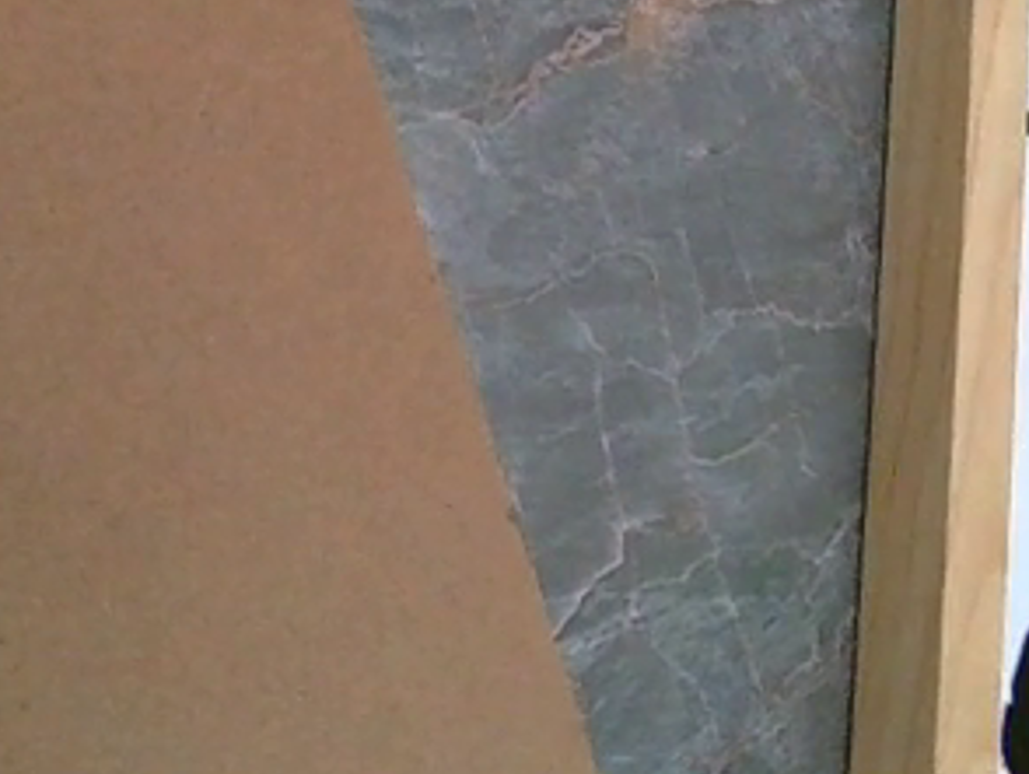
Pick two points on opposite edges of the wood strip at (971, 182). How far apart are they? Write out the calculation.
True size ≈ 2.0 cm
Edges: (888, 179), (1021, 185)
Size in pixels = √((1021 − 888)² + (185 − 179)²) = 133 px
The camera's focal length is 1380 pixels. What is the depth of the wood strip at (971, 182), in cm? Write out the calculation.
Depth = focal length × true size ÷ size in pixels = 1380 × 2.0 ÷ 133 = 20.8 cm
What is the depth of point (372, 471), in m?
0.165
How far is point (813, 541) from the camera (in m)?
0.205
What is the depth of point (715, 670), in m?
0.193
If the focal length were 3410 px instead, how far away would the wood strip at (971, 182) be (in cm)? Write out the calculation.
Depth = focal length × true size ÷ size in pixels = 3410 × 2.0 ÷ 133 = 51.3 cm
